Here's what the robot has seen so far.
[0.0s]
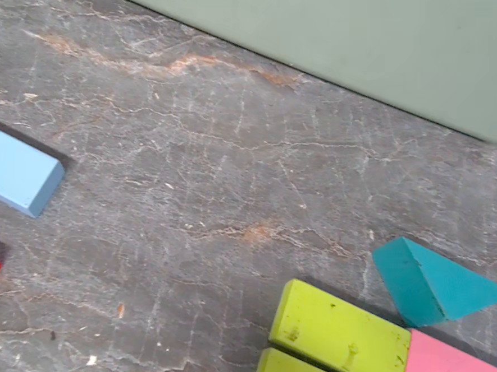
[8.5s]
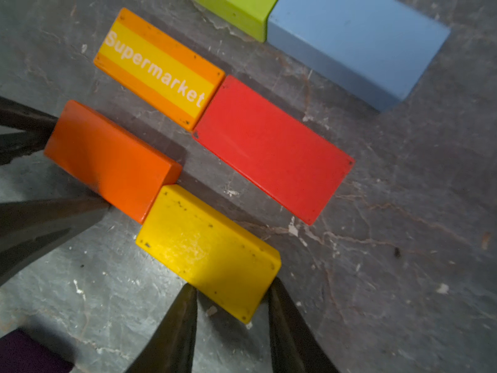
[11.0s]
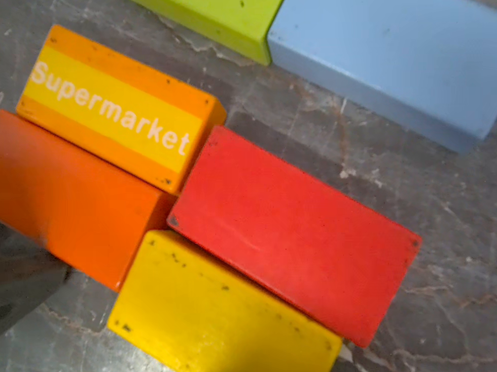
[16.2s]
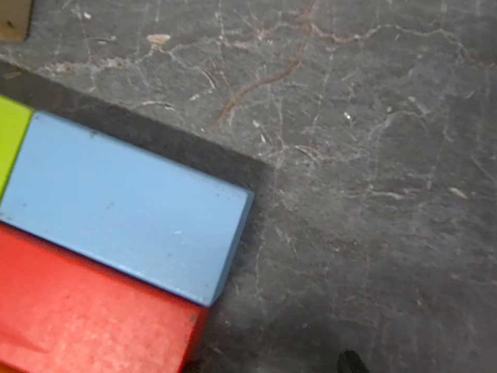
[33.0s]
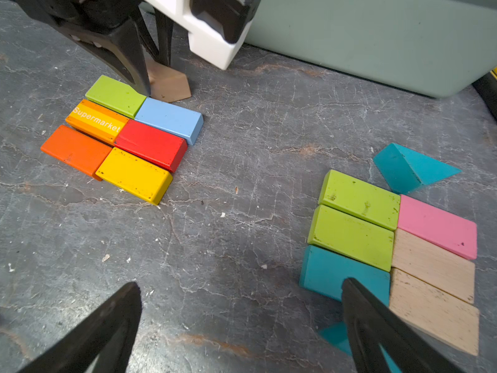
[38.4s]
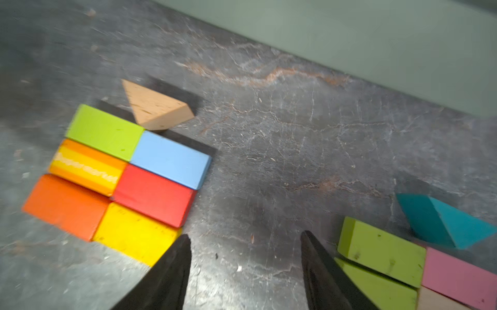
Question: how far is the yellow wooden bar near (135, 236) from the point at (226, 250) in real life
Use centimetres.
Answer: approximately 7.3 cm

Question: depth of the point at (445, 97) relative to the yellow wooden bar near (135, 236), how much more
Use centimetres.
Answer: approximately 2.1 cm

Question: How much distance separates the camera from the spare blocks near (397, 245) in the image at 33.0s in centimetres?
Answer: approximately 16.9 cm

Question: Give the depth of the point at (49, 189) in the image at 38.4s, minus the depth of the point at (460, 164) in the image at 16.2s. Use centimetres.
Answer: 4.4 cm

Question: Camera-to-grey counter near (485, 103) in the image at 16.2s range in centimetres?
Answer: approximately 9.5 cm

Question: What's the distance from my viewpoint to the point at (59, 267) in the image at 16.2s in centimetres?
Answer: approximately 9.2 cm

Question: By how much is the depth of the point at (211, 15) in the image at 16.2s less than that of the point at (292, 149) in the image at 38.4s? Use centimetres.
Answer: 5.9 cm

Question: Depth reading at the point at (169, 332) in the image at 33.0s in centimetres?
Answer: approximately 15.3 cm

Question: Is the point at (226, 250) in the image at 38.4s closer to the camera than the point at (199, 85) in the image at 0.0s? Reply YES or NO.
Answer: YES

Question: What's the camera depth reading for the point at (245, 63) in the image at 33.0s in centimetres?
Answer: approximately 24.9 cm

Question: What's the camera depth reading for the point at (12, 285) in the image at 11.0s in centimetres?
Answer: approximately 9.2 cm

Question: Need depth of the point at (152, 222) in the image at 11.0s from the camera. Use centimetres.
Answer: approximately 9.9 cm

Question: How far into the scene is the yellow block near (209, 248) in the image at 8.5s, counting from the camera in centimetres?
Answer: approximately 8.9 cm

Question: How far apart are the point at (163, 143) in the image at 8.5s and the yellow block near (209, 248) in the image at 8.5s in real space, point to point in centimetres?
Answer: approximately 5.4 cm

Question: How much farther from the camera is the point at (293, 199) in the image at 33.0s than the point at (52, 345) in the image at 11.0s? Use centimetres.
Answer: 8.3 cm

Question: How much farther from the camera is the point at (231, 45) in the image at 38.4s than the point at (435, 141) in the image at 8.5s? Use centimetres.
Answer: 8.7 cm

